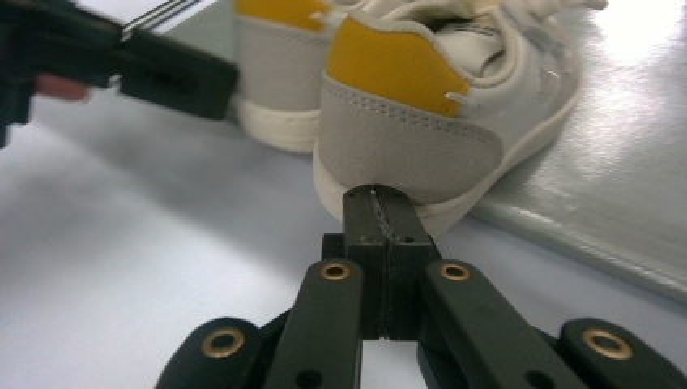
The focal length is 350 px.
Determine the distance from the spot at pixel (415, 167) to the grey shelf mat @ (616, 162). 123 mm
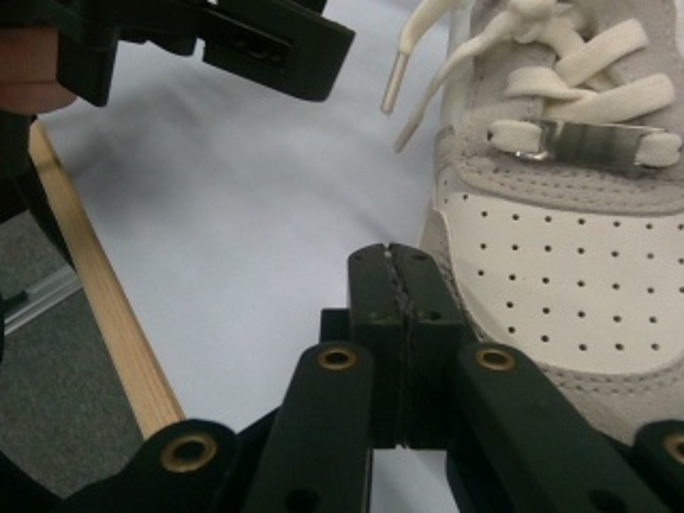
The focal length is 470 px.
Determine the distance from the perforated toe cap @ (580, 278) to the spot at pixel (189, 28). 111 mm
